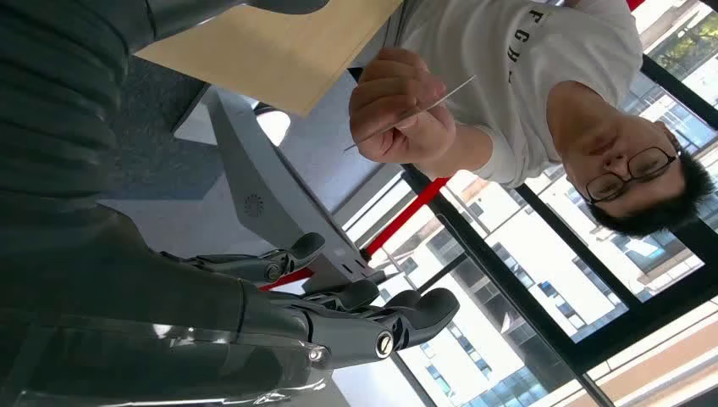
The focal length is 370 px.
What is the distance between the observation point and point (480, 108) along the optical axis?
2.702ft

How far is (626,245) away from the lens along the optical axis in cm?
310.9

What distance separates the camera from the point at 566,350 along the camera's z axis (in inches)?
124.57

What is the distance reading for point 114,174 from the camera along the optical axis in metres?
1.539

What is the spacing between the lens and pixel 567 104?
72.2 centimetres

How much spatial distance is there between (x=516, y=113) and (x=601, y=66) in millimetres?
182

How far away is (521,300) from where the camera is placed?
327.9 centimetres

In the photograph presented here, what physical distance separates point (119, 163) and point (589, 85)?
1.654 meters

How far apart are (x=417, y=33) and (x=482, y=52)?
6.85 inches

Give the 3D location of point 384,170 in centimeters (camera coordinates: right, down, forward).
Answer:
(26.6, -37.3, 360.7)

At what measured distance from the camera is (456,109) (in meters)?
0.862

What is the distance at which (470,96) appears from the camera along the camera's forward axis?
2.737 ft

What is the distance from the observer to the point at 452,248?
12.088 feet

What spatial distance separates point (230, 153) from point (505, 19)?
3.501 ft

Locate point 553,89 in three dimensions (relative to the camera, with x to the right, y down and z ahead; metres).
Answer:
(0.410, -0.250, 0.760)

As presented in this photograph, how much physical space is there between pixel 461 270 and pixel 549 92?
306.5 cm

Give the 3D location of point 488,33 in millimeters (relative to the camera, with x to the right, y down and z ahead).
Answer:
(291, -392, 810)

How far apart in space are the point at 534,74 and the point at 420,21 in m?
0.306
